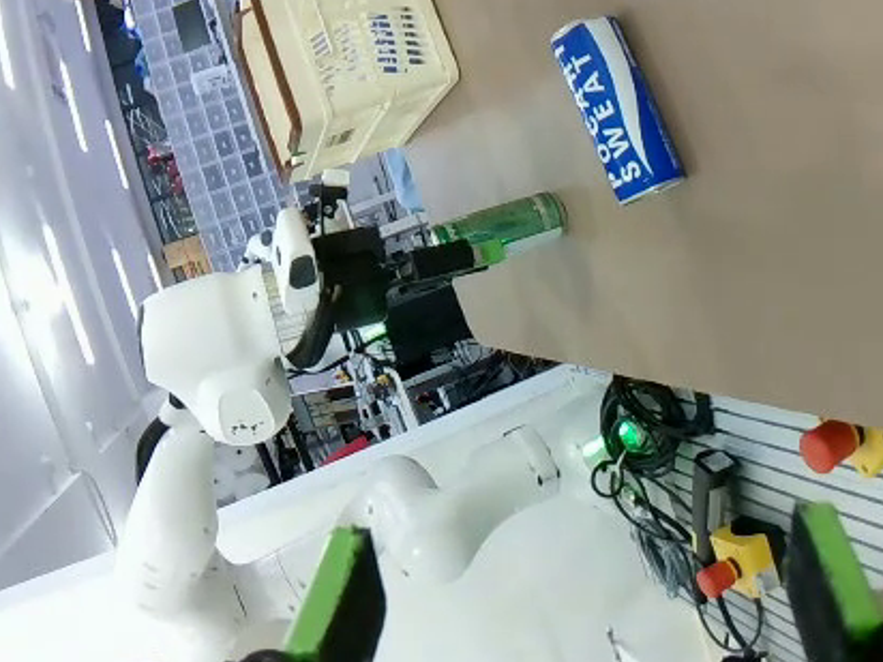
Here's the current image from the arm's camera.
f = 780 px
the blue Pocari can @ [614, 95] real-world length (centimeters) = 12.9
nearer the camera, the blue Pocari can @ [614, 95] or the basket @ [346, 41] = blue Pocari can
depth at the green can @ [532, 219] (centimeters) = 73.4
